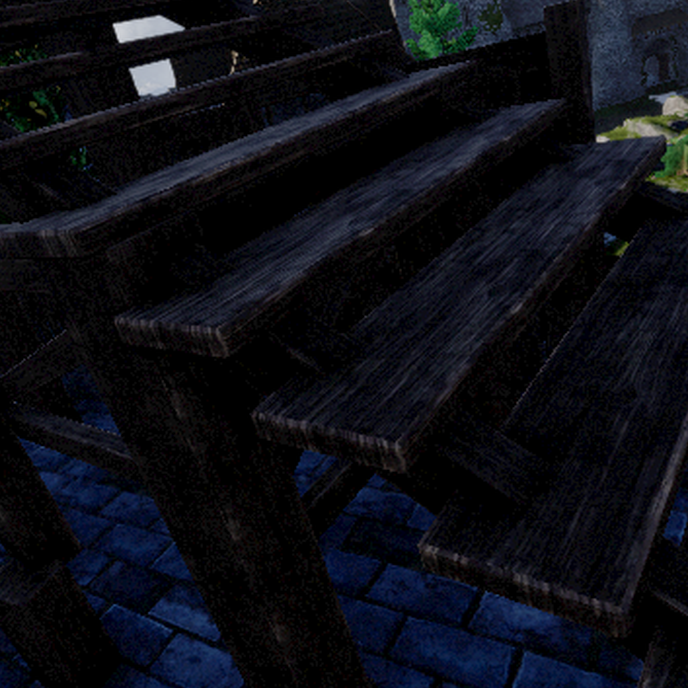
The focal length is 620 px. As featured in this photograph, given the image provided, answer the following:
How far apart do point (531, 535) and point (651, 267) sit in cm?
106

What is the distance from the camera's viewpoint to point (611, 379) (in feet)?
4.37

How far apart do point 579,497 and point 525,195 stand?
3.74 ft

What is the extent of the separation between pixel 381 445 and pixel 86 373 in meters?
6.35

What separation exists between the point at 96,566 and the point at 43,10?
3626mm

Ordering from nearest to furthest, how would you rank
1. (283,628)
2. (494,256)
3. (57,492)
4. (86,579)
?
(494,256) → (283,628) → (86,579) → (57,492)

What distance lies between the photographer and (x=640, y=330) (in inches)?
58.0

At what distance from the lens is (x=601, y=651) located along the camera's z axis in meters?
2.96

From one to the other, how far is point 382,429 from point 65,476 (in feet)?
17.7

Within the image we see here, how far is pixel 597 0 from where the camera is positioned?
58461mm

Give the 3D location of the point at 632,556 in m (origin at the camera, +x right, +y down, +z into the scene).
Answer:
(0.43, 0.32, 0.93)

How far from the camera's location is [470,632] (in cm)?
320

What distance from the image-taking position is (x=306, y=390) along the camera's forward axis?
1189mm

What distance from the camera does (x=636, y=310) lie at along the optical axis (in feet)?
5.10

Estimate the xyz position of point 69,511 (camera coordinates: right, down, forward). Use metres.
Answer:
(-2.21, 1.34, 5.14)

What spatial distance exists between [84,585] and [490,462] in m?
4.06

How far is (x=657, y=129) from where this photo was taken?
33721 mm

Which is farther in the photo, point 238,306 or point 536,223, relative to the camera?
point 536,223

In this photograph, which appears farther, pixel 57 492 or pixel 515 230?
pixel 57 492

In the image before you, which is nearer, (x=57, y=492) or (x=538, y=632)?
(x=538, y=632)

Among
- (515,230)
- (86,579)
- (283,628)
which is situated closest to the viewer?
(515,230)

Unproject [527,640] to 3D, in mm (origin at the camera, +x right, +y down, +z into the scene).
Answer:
(916, 1463, 3105)

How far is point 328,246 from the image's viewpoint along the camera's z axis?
1.37 m
